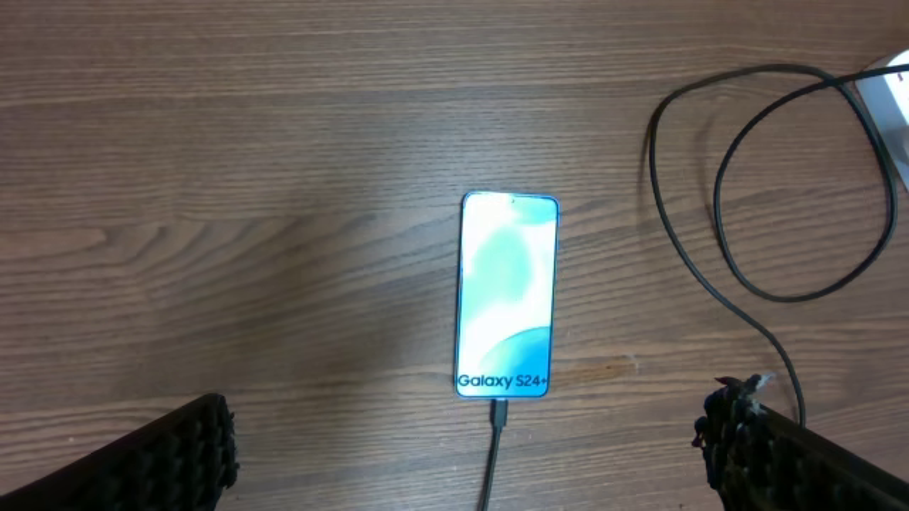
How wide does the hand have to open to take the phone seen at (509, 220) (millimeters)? roughly 73mm
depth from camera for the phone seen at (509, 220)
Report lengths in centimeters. About 35.3cm from the camera.
